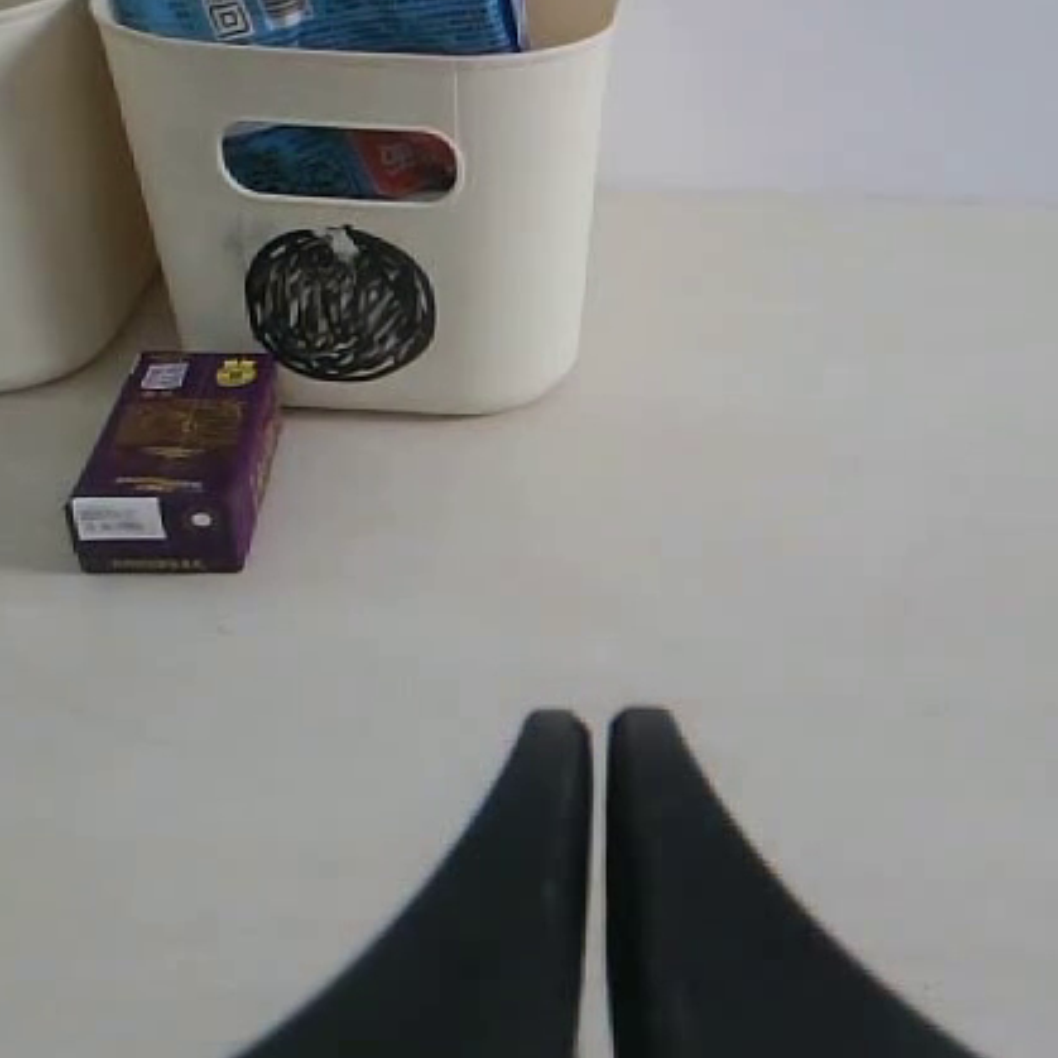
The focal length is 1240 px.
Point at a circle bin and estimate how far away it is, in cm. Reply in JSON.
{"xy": [450, 299], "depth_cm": 44.0}
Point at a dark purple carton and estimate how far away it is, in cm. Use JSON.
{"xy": [170, 491], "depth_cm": 38.5}
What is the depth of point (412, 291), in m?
0.437
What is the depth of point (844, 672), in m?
0.372
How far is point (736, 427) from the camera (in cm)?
47.7
